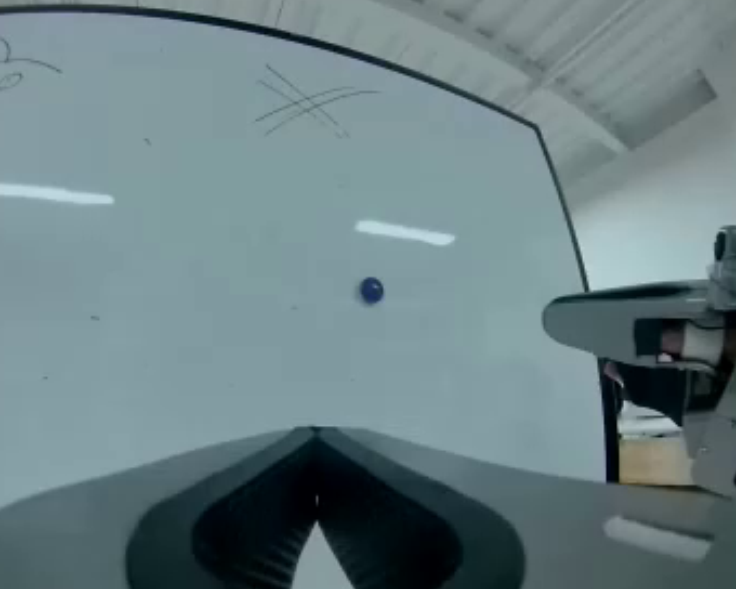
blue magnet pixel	[373, 291]
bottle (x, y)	not in this picture
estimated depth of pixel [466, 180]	21 inches
